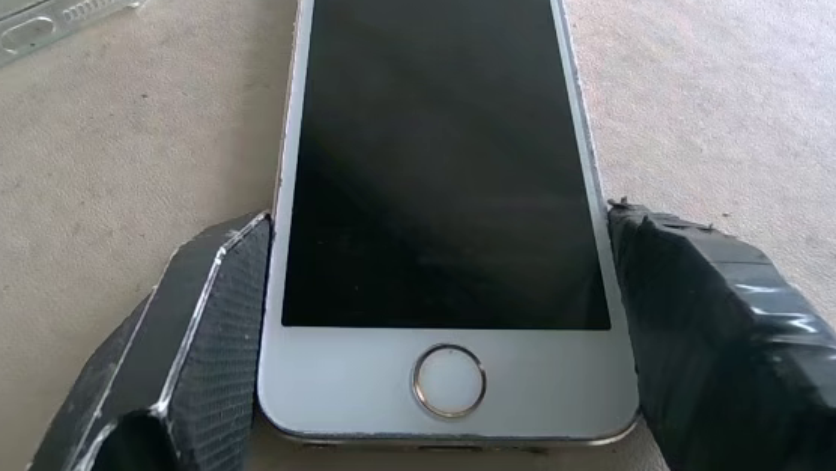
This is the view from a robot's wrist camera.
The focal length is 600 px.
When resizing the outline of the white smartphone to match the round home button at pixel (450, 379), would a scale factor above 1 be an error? yes
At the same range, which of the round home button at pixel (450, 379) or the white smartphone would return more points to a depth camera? the white smartphone
